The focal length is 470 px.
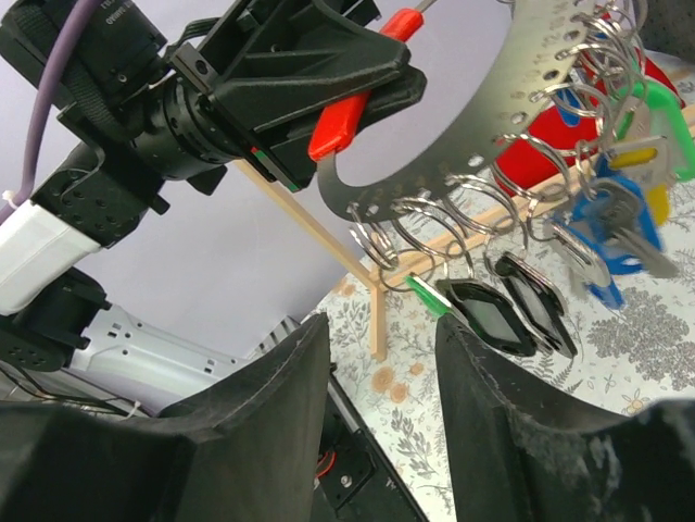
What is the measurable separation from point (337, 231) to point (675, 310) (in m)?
0.58

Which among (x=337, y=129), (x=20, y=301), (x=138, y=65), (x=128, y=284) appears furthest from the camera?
(x=128, y=284)

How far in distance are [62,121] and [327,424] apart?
1.615 ft

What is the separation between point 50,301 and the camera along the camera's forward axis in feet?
1.55

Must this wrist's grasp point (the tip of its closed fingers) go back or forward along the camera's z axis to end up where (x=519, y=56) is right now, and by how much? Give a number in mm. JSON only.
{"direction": "back", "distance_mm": 21}

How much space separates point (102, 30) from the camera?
24.4 centimetres

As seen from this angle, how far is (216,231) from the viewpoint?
2.632 feet

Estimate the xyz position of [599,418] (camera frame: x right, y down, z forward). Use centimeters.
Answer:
(3.6, 2.2, 6.4)

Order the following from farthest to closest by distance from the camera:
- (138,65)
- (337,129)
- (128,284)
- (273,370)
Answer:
(128,284), (138,65), (337,129), (273,370)

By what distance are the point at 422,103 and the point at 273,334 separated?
513mm

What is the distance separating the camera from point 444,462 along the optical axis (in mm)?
517

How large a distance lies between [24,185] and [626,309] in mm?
554

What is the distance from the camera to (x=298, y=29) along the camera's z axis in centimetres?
22.2

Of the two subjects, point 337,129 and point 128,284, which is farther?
point 128,284

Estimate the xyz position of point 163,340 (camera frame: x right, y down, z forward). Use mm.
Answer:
(-200, 88, 529)

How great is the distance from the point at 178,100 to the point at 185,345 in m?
0.35

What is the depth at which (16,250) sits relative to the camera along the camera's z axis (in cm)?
37.7

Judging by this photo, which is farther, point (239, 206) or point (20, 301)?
point (239, 206)

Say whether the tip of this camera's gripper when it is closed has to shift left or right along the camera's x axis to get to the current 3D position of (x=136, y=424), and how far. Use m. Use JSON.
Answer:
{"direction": "left", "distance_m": 0.030}

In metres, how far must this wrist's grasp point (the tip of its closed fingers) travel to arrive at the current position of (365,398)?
0.54

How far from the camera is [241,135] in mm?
214

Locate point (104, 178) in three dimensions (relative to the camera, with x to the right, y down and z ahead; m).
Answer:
(-0.148, -0.050, 0.299)

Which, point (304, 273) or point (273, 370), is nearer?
point (273, 370)

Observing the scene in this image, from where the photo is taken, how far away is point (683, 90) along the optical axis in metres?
0.61

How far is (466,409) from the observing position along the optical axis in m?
0.09

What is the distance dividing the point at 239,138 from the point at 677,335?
45.2 centimetres

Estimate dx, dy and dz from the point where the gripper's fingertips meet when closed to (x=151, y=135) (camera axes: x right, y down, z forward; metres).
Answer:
(-0.123, -0.092, 0.129)
